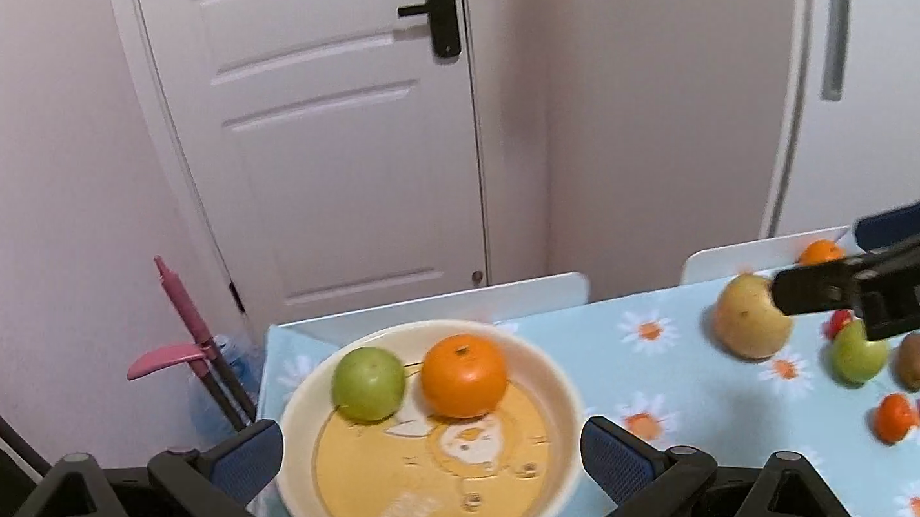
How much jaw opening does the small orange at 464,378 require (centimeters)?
approx. 5.9 centimeters
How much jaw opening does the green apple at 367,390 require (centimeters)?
approx. 5.1 centimeters
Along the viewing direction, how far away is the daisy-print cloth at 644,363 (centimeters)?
approx. 36.6 centimeters
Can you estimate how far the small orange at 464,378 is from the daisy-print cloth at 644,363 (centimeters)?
approx. 16.0 centimeters
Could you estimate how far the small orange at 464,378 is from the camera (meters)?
approx. 0.316 meters
